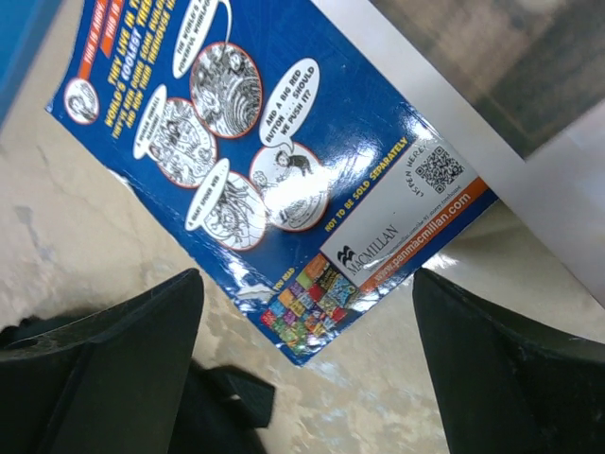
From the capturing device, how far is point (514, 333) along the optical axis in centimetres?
8.3

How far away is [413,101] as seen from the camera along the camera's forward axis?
0.341 feet

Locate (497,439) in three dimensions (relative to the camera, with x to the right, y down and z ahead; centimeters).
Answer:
(4.2, 4.6, 8.1)

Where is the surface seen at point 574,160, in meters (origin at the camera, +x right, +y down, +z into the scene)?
(0.066, -0.018, 0.091)

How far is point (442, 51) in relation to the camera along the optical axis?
96 millimetres

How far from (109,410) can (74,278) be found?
299 millimetres

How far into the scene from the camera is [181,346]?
124 mm

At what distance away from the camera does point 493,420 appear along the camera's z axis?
0.271ft

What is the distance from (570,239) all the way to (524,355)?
4.3 centimetres

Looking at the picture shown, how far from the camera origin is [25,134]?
0.286m

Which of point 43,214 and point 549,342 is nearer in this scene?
point 549,342

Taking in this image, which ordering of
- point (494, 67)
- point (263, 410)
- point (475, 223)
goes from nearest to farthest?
point (494, 67) < point (475, 223) < point (263, 410)

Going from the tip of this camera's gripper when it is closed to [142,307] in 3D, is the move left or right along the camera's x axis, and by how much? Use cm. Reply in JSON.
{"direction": "left", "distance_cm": 4.4}

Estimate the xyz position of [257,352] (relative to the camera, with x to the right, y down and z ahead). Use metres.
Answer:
(-0.035, 0.079, 0.245)

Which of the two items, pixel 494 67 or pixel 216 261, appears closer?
pixel 494 67

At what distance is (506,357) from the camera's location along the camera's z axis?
7.8 centimetres

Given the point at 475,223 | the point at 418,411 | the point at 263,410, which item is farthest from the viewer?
the point at 263,410

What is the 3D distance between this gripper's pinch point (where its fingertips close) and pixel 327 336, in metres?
0.041

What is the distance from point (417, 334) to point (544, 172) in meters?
0.110

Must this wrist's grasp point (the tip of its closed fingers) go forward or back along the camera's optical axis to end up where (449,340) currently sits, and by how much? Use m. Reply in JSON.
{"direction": "back", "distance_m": 0.040}

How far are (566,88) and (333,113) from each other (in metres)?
0.070

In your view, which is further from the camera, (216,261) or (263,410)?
(263,410)

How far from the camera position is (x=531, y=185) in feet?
0.319

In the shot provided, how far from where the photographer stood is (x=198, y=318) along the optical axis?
144mm

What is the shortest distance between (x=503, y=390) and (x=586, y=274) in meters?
0.043

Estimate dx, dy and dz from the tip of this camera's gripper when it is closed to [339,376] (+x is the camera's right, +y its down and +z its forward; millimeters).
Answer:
(19, 67, 68)

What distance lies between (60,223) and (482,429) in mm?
338
